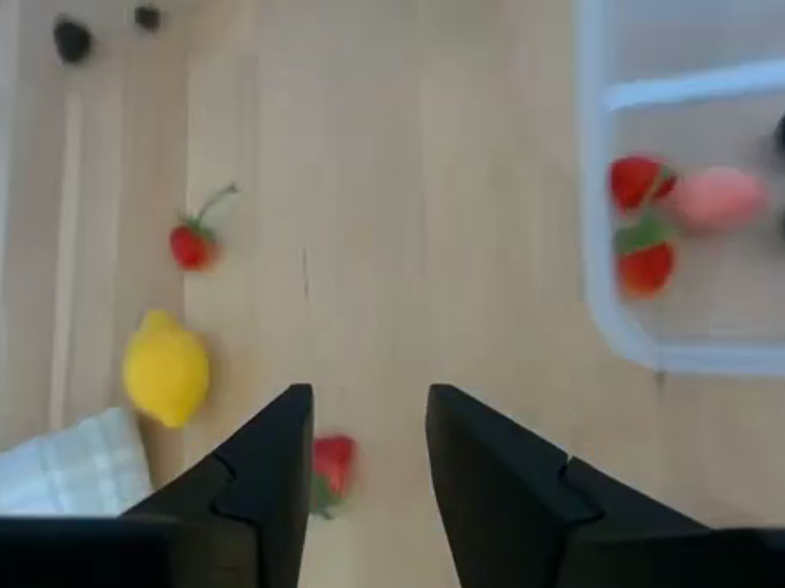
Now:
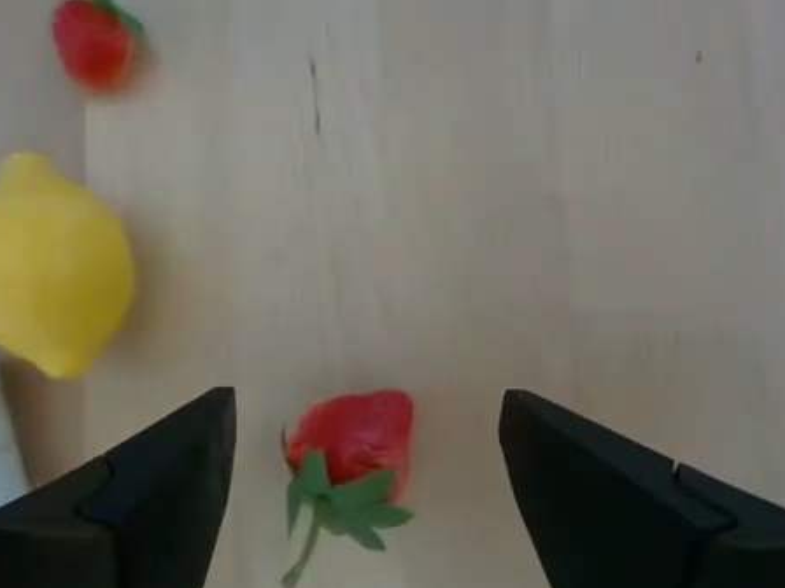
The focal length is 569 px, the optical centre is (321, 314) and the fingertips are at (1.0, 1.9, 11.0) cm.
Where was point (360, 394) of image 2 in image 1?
[321, 435]
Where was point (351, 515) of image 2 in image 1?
[319, 501]
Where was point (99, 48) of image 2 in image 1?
[193, 252]
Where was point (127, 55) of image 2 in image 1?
[207, 252]
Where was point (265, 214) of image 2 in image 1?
[278, 333]
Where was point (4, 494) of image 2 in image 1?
[144, 487]
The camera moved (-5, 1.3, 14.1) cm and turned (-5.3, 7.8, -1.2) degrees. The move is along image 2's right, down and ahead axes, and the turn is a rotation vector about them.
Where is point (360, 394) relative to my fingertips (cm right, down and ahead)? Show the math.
Same point in image 1: (321, 435)
Lens distortion: small
Without the rotation = (321, 435) rotated by (5.3, -7.8, 1.2) degrees = (242, 381)
Disparity in x = 242 − 360 = -118 px
Pixels from centre = 242 − 321 = -79 px
Depth = (focal length × move right − pixels from centre × move ahead) / disparity = (569 × (-5) − (-79) × 14.1) / (-118) = (-2845 − (-1113.9)) / (-118) = -1731.1 / (-118) = 14.7 cm
Right of the camera = (x − centre x) × depth / focal length = (360 − 321) × 14.7 / 569 = 1.0 cm
Down from the camera = (y − centre y) × depth / focal length = (394 − 314) × 14.7 / 569 = 2.1 cm
From the fingertips = (right, down, depth) − fingertips = (1.0, 2.1, 14.7) − (1.0, 1.9, 11.0) = (0.0, 0.2, 3.7) cm
Between the fingers? no
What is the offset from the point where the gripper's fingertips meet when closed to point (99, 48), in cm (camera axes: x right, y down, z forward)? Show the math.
Same point in image 1: (193, 252)
Lens distortion: small
Without the rotation = (193, 252) rotated by (5.3, -7.8, 1.2) degrees = (108, 191)
Disparity in y = 191 − 48 = 143 px
Pixels from centre = 191 − 314 = -123 px
Depth = (focal length × move down − pixels from centre × move ahead) / disparity = (569 × 1.3 − (-123) × 14.1) / 143 = (739.7 − (-1734.3)) / 143 = 2474 / 143 = 17.3 cm
Right of the camera = (x − centre x) × depth / focal length = (99 − 321) × 17.3 / 569 = -6.7 cm
Down from the camera = (y − centre y) × depth / focal length = (48 − 314) × 17.3 / 569 = -8.1 cm
From the fingertips = (right, down, depth) − fingertips = (-6.7, -8.1, 17.3) − (1.0, 1.9, 11.0) = (-7.7, -10.0, 6.3) cm
Between the fingers? no
